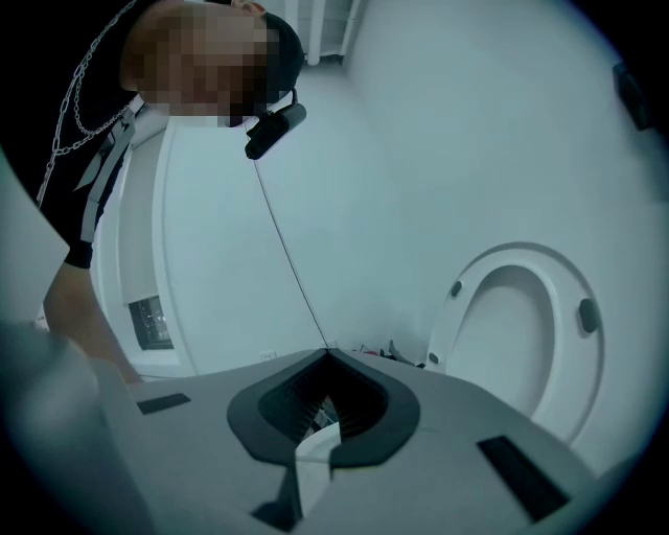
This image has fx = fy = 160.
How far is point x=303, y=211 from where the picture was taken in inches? It's roughly 30.6 inches from the lens.
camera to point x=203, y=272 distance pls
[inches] Roughly 27.4 inches from the viewpoint.
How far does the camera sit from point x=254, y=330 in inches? The camera is 29.1 inches from point x=254, y=330.
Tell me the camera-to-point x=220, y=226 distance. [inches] I'd say 27.9 inches.
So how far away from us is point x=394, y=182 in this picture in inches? Maybe 33.5 inches.
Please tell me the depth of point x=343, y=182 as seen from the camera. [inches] 31.8 inches, roughly.
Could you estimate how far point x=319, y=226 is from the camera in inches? Maybe 31.2 inches.
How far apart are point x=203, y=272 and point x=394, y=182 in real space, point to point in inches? Somewhere around 47.1 inches.
